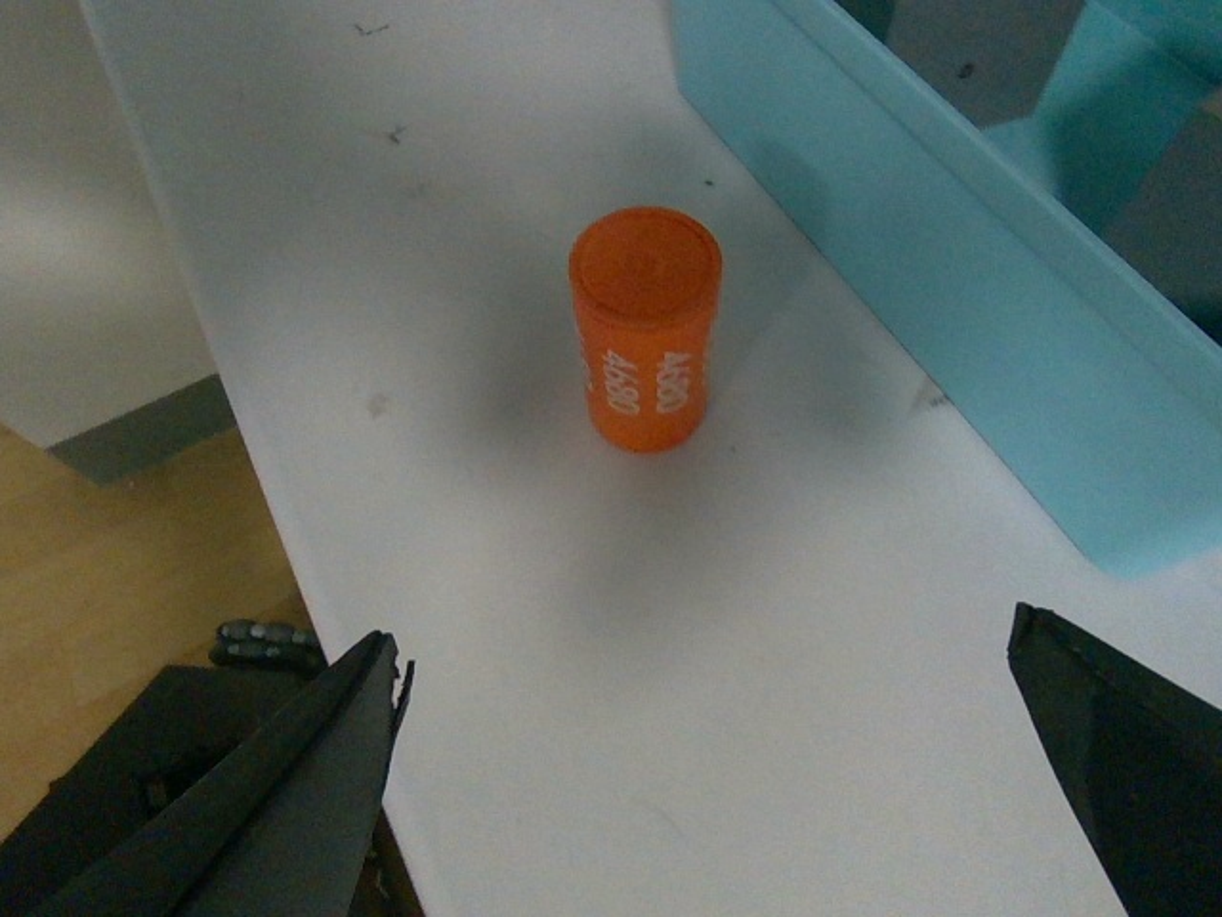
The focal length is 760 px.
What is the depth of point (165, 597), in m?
1.126
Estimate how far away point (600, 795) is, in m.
0.233
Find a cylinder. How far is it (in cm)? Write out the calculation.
Position in the image: (648, 329)
Edges: (579, 330), (711, 330)
Size in the image = 711 - 579 = 132 px
Physical size: about 4.0 cm
Depth = focal length * physical size / size in the image = 760 * 4.0 / 132 = 23.0 cm
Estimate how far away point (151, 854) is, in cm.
6.4
